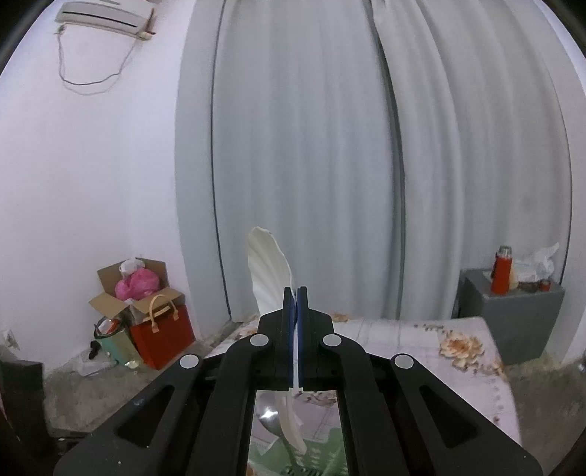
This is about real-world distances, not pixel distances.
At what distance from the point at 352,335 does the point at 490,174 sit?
0.996m

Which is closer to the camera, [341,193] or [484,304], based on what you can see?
[484,304]

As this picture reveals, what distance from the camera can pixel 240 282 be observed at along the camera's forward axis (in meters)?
1.321

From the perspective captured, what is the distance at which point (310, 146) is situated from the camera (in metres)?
0.997

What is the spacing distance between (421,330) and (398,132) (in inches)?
30.04

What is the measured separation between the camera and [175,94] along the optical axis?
89.5 cm

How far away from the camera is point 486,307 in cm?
61.4

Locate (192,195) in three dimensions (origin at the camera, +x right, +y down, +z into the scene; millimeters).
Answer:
(-528, -223, 1102)

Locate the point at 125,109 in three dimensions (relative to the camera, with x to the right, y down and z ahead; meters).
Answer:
(-1.138, -0.868, 1.045)

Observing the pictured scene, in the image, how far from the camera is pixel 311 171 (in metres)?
1.020

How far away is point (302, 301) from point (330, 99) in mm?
1052

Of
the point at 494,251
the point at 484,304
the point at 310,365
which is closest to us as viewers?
the point at 310,365

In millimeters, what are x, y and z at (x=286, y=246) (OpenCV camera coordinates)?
(-31, 42, 1150)

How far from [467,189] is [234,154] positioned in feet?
3.929

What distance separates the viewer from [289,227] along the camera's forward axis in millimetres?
1122

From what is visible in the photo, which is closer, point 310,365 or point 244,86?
point 310,365

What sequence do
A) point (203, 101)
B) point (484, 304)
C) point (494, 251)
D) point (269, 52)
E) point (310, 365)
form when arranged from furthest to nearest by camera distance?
1. point (203, 101)
2. point (269, 52)
3. point (494, 251)
4. point (484, 304)
5. point (310, 365)

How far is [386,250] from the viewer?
0.953 meters

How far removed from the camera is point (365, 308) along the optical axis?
1.036 metres

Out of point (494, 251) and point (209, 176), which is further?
point (209, 176)

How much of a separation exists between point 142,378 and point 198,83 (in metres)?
1.598

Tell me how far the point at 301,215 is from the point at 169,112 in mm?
888

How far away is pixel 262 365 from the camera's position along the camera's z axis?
2.69 inches
